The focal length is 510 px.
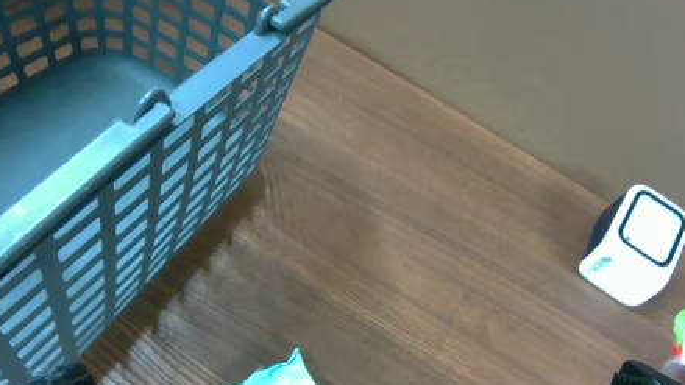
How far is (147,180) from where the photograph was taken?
0.912ft

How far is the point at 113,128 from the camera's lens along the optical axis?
0.210m

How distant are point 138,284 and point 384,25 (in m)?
0.503

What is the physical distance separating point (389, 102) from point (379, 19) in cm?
11.8

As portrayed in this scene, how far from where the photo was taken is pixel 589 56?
24.34 inches

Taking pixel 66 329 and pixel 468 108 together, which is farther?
pixel 468 108

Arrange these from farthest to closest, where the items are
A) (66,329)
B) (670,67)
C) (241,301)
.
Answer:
(670,67) → (241,301) → (66,329)

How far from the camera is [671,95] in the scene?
60.0cm

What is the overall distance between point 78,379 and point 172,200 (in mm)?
254

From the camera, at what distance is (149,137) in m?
0.216

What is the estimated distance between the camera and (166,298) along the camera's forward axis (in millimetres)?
458

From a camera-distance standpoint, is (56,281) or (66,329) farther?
(66,329)

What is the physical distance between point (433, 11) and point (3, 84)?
0.502 meters

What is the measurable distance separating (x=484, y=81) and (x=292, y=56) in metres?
0.404

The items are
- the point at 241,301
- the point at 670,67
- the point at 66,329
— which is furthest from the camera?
the point at 670,67

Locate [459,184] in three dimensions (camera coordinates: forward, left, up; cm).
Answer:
(65.9, -15.3, 1.0)

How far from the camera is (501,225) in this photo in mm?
636

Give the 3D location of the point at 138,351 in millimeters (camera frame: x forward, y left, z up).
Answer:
(425, 171, -134)

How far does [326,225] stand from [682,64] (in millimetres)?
450

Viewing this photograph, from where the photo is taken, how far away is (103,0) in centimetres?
52.2

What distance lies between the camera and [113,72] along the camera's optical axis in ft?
1.883

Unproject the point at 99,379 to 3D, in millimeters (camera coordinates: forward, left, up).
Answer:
(404, 195, -150)

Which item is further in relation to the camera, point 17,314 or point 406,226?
point 406,226
